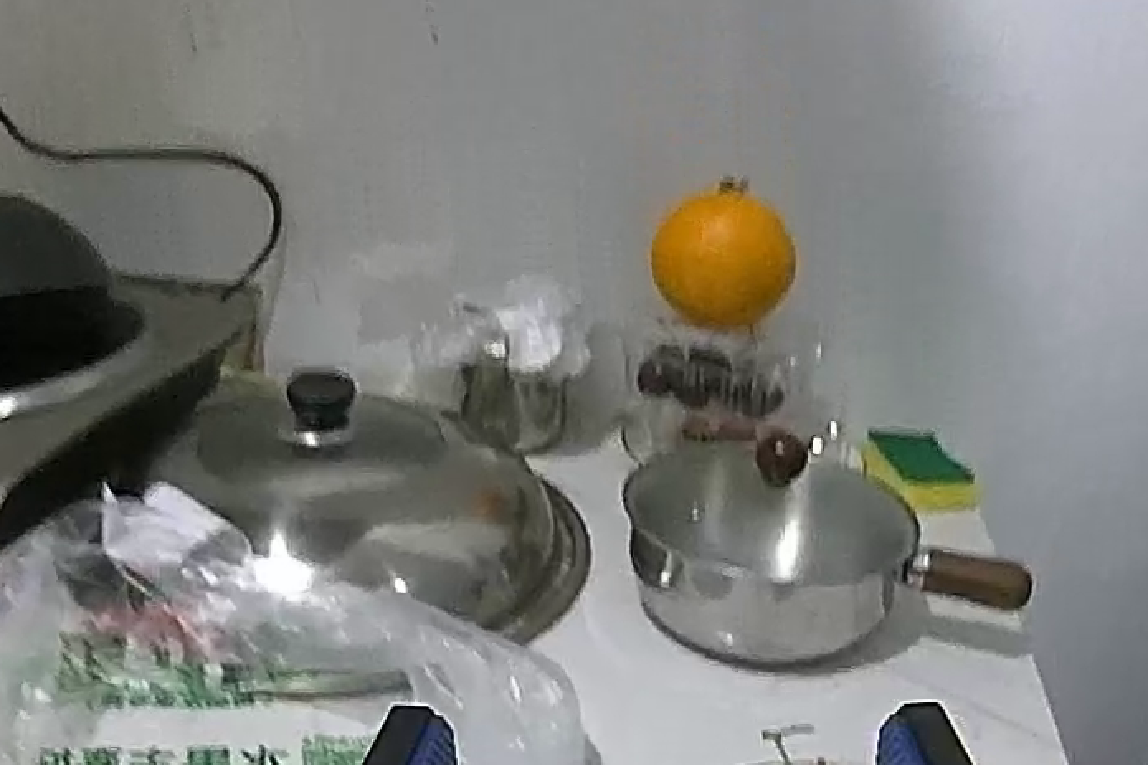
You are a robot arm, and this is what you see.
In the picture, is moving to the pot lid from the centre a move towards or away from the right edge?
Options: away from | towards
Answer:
away from
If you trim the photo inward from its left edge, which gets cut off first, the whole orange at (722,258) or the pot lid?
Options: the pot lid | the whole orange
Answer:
the pot lid
